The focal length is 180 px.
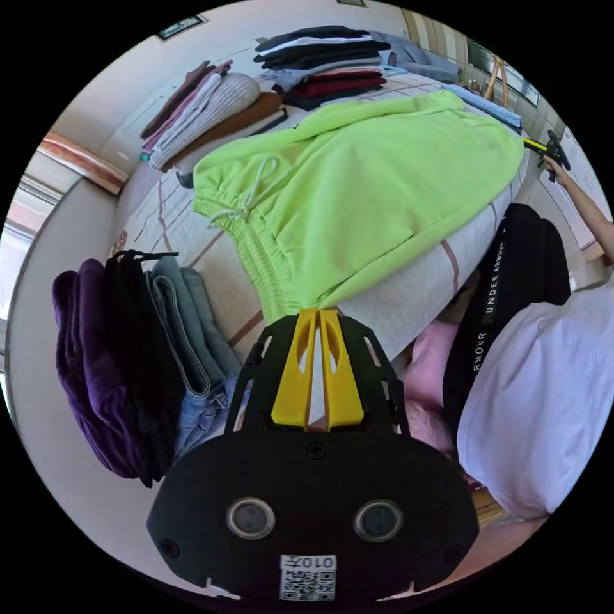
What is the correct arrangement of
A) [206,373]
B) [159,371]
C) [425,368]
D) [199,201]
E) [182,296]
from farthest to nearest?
[425,368] → [199,201] → [182,296] → [206,373] → [159,371]

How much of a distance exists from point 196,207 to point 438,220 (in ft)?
1.769

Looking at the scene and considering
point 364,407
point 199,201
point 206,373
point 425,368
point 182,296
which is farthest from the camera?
point 425,368

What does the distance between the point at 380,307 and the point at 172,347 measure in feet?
0.998

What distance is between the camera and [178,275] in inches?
10.75

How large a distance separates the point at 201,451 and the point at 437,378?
54.2 centimetres

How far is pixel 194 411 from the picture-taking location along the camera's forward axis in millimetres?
195

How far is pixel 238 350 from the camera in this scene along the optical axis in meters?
0.291

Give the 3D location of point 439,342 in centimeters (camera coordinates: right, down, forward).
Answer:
(37.4, 8.4, 42.4)

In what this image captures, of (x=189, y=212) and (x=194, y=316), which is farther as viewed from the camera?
(x=189, y=212)

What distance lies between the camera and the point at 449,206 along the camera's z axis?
231mm

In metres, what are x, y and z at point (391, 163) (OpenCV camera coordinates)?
(0.163, -0.293, 0.255)

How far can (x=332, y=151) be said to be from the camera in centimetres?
28.3

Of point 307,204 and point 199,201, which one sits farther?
point 199,201

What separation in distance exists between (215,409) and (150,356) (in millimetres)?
149

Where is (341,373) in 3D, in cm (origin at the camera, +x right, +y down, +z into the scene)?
(1.5, 2.8, 7.8)

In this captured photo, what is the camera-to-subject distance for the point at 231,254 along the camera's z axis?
0.339 m

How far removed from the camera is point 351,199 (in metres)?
0.254

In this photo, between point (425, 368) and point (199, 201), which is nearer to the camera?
point (199, 201)

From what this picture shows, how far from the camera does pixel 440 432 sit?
0.310 metres

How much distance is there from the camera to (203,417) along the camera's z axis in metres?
0.243

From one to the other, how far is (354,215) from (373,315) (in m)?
0.158

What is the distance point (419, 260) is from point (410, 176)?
0.174m
